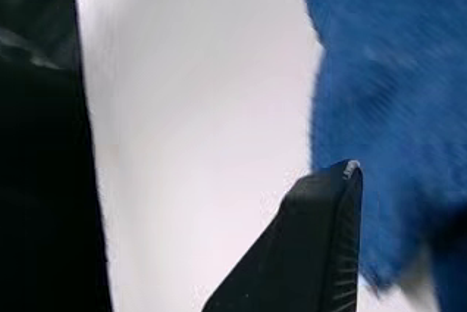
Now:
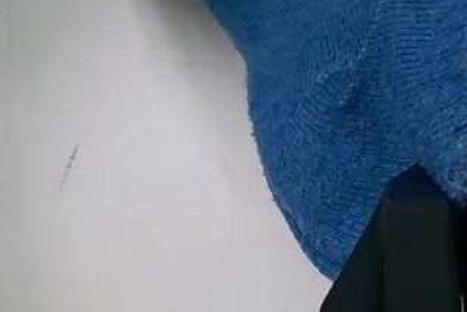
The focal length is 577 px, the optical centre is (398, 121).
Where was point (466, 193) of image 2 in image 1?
on the gripper
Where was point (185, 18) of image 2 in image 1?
hidden
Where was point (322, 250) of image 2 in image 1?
on the gripper
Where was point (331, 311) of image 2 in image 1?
on the gripper
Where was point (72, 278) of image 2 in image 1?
out of view
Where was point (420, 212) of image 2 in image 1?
on the gripper
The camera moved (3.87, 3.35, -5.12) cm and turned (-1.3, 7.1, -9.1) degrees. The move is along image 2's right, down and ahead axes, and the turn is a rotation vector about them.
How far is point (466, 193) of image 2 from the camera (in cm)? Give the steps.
In image 1: it moves with the camera, so can't triangulate
Depth ≈ 8.1 cm
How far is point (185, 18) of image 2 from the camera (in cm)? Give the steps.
In image 1: hidden, so can't triangulate
Depth ≈ 20.0 cm
